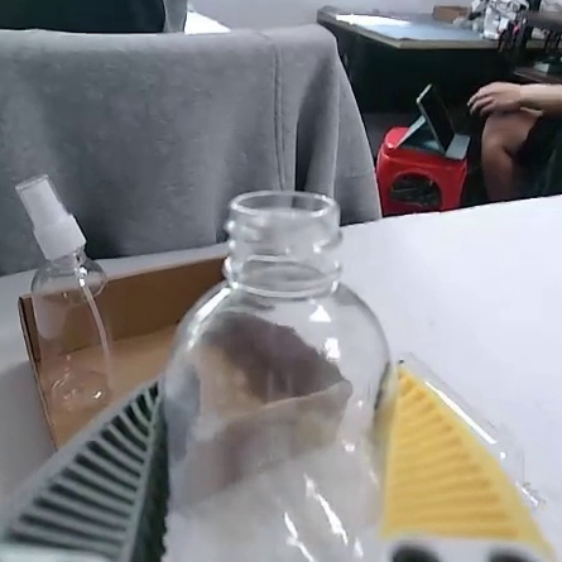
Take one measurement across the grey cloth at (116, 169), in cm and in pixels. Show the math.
Physical span: about 19.4 cm
Opposite edges: (116, 35), (116, 255)
Span in pixels = 255 - 35 = 220 px
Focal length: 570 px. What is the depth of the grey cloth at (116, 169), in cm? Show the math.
Distance from the camera = focal length * physical span / span in pixels = 570 * 19.4 / 220 = 50.3 cm
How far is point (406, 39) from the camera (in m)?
1.859
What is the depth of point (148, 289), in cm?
42.0
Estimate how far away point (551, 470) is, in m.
0.327
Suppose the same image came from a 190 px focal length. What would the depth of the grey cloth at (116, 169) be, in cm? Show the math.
Distance from the camera = focal length * physical span / span in pixels = 190 * 19.4 / 220 = 16.8 cm
